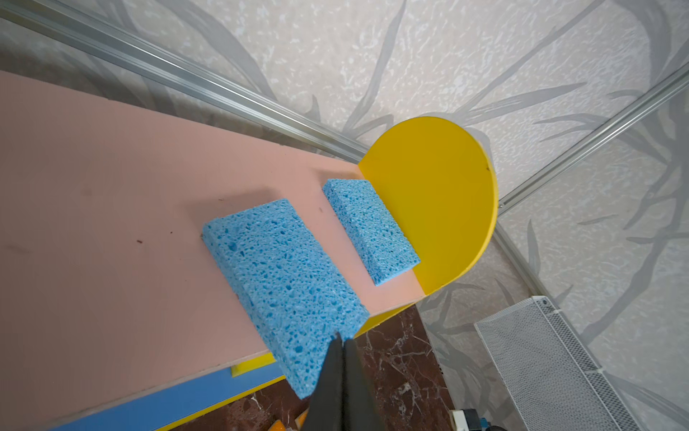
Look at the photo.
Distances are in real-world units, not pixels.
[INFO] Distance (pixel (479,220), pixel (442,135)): 0.098 meters
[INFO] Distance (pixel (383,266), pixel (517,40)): 0.434 meters
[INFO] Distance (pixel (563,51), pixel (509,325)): 0.632 meters
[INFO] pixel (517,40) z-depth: 0.400 meters
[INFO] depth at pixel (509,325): 0.691 meters
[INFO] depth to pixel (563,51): 0.435 meters
